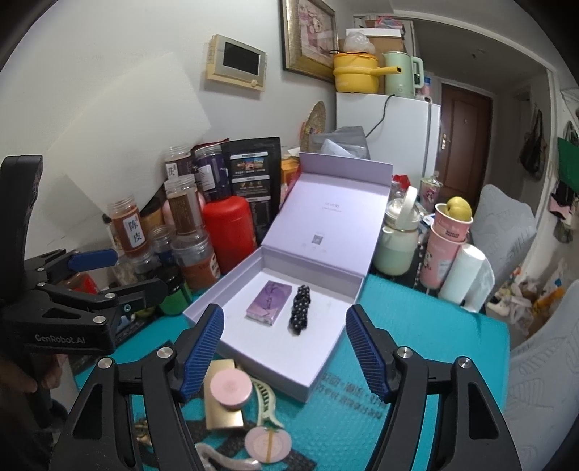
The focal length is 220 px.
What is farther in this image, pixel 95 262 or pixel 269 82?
pixel 269 82

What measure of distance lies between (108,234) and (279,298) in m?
0.41

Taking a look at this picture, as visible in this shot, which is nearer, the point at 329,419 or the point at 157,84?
the point at 329,419

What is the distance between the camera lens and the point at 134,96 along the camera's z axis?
295mm

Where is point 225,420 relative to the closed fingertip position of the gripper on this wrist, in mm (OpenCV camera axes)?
(-70, 166, 67)

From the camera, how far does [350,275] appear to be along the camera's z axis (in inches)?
15.16

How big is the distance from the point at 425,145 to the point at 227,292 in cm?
98.9

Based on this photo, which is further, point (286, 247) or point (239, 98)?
point (239, 98)

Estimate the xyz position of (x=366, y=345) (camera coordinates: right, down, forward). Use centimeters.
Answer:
(3.6, 4.3, 8.7)

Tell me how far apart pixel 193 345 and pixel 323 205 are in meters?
0.43

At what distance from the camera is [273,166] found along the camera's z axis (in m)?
0.48

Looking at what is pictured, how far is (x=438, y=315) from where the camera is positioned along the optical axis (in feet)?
1.10

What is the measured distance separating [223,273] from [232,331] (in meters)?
0.16

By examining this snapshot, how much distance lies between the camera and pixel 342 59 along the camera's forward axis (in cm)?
75.1

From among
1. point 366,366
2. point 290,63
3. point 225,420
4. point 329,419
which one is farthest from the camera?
point 290,63

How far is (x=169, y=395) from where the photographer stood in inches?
2.11

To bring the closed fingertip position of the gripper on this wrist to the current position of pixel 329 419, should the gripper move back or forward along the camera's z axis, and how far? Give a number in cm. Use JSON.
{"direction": "forward", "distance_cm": 9.3}

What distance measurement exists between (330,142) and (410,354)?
2.154 ft

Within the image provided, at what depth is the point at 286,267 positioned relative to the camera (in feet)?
1.51

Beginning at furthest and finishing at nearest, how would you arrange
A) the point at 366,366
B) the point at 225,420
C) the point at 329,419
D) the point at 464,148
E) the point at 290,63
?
the point at 464,148 → the point at 290,63 → the point at 329,419 → the point at 225,420 → the point at 366,366

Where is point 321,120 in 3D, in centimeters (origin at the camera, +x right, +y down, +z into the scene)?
(13.9, -47.3, 72.9)

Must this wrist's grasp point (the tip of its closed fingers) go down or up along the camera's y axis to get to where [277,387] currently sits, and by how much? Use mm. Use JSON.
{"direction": "down", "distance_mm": 152}

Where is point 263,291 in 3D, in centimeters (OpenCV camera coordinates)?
(-4.0, 8.2, 41.3)

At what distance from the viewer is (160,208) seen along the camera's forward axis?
43.4cm

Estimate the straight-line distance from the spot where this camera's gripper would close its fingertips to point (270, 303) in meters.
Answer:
0.27

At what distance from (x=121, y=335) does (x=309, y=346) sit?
36.4 cm

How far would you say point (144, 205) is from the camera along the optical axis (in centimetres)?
39.1
